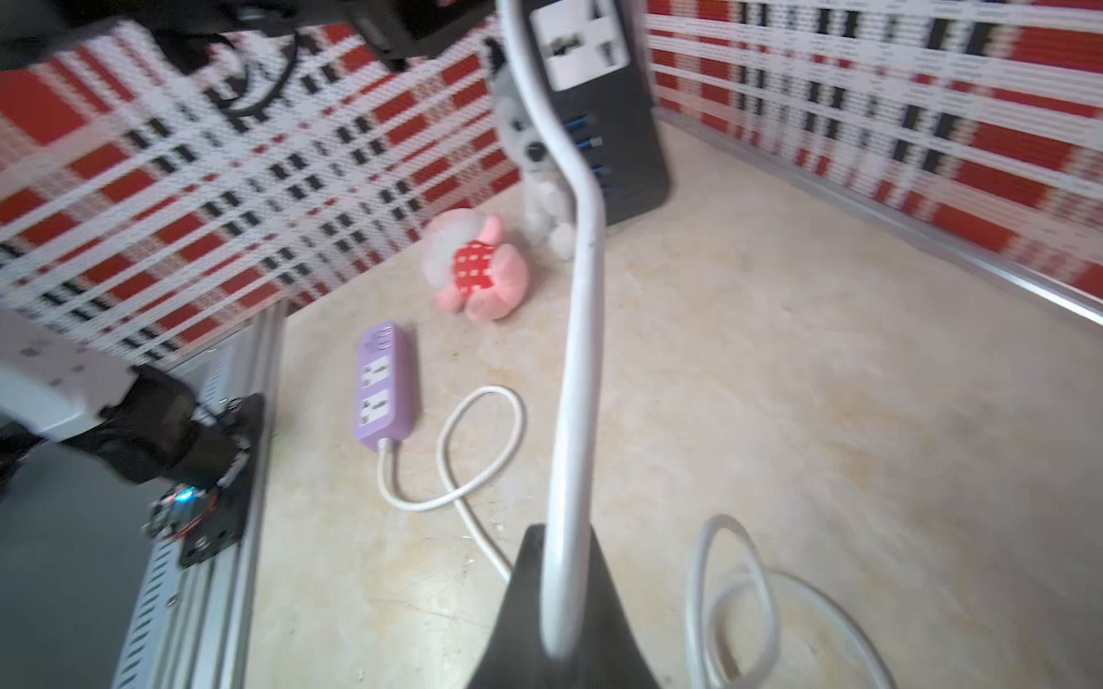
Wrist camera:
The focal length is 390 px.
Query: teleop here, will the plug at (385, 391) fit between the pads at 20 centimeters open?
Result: Yes.
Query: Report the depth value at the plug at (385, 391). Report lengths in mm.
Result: Around 431 millimeters.
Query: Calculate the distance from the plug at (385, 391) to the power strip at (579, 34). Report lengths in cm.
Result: Around 37.4 centimeters.
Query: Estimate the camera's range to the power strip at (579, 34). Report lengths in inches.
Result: Around 6.8 inches.
